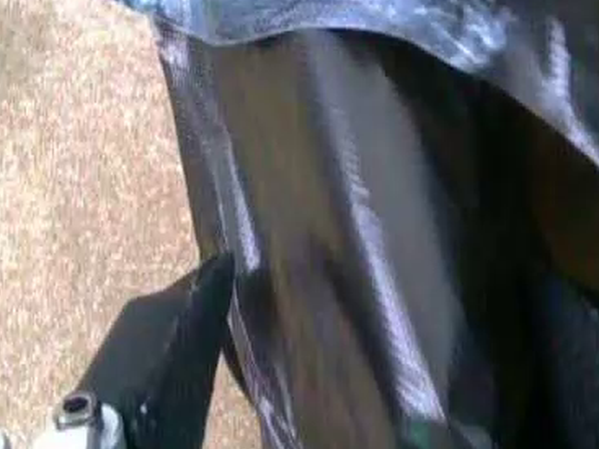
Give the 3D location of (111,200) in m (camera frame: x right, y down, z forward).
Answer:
(-0.130, -0.012, 0.379)

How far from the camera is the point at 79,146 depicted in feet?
1.275

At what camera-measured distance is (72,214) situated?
1.222 feet

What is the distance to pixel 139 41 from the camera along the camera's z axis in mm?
421

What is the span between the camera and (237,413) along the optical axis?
0.339 meters

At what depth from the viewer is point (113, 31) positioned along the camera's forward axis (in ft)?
1.379

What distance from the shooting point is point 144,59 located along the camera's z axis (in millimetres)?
417

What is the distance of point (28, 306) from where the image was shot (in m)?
0.349

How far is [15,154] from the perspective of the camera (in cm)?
38.1

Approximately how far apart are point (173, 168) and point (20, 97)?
0.376 feet

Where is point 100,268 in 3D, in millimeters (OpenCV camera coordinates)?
(-133, 23, 363)

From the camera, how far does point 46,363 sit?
33.9 centimetres

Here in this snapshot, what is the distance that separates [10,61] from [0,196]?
0.081 m

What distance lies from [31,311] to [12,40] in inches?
6.25

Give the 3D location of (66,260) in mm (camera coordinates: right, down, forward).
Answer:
(-155, 19, 362)
